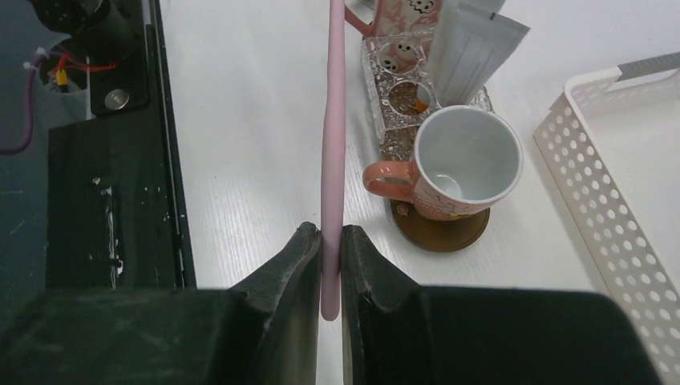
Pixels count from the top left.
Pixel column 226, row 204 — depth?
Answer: 385mm
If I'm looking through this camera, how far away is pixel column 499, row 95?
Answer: 426mm
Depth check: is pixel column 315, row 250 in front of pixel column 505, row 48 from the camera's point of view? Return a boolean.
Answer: True
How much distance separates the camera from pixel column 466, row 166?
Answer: 317mm
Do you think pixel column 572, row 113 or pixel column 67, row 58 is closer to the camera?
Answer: Pixel column 572, row 113
